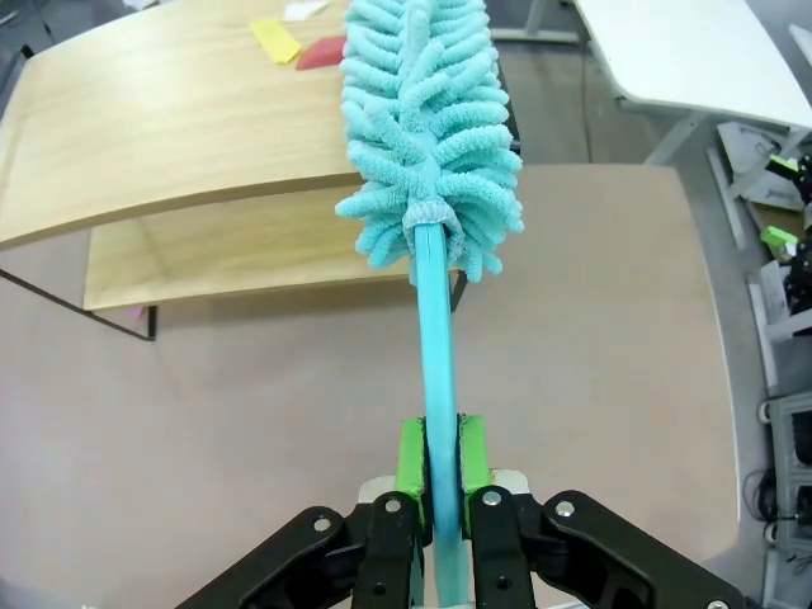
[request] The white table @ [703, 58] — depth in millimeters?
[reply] roughly 713 millimeters
